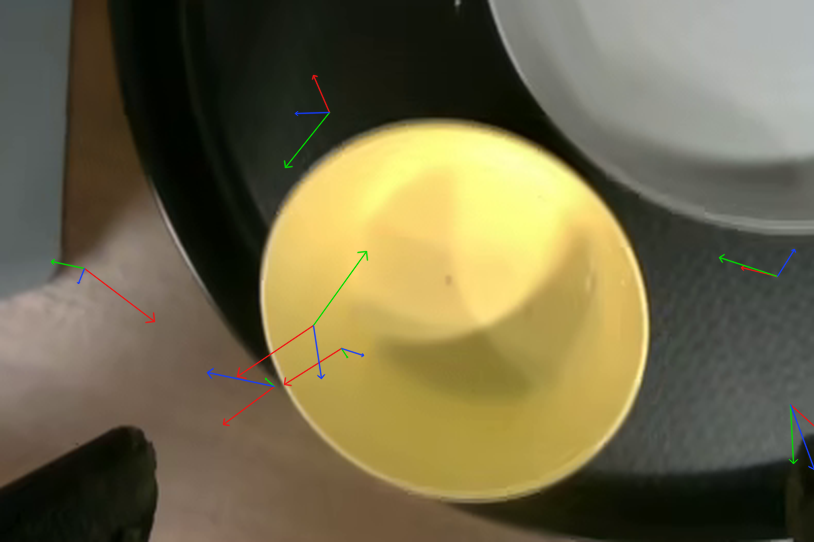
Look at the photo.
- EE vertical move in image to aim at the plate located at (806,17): up
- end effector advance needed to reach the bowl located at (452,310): 14.3 centimeters
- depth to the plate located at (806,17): 20.7 centimeters
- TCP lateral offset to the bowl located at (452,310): 0.7 centimeters to the left
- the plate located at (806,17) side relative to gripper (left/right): right
